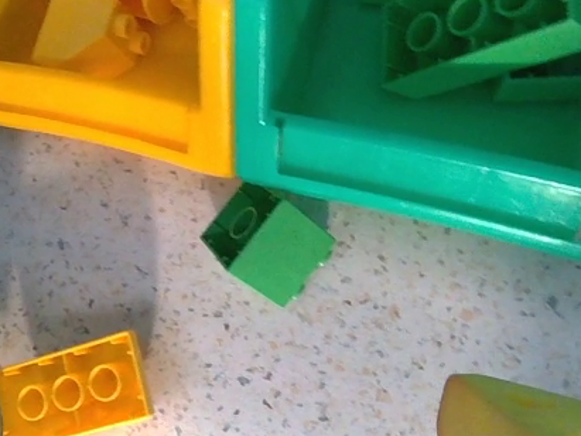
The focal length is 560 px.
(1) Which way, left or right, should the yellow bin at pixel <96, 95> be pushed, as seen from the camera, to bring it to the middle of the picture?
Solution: right
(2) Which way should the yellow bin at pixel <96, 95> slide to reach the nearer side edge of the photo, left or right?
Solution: left
